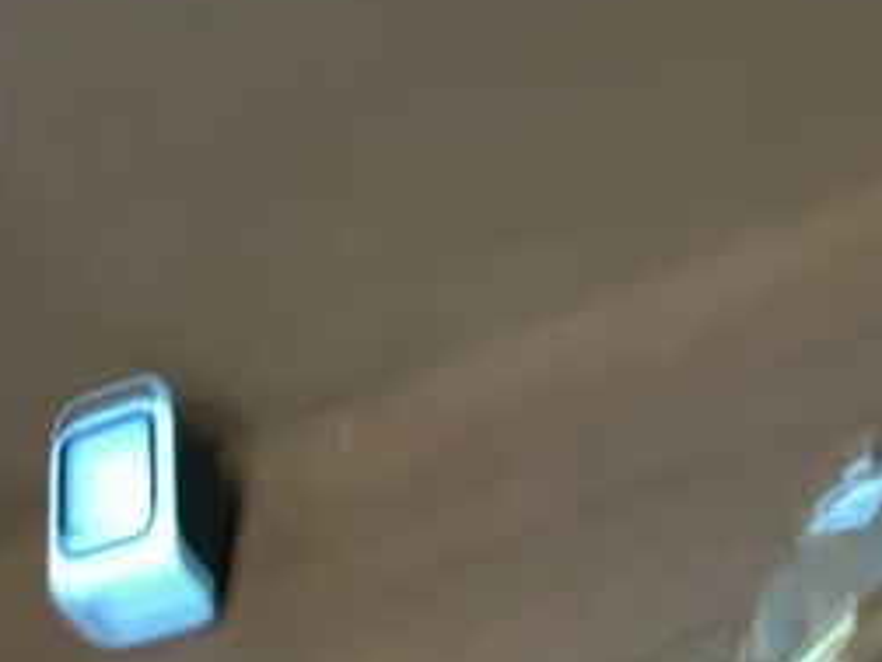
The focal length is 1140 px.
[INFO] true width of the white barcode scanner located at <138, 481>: 4.1 inches
